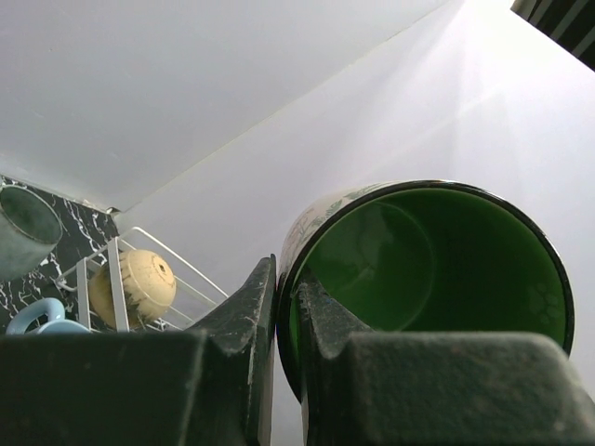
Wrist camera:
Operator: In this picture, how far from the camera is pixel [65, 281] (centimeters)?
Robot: About 52.2 cm.
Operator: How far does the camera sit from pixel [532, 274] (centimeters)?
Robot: About 13.5 cm.
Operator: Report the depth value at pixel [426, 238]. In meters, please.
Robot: About 0.184 m.
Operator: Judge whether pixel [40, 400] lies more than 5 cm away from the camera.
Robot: No.
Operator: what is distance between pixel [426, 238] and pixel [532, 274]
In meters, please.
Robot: About 0.055 m.
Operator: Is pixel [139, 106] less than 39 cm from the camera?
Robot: No.
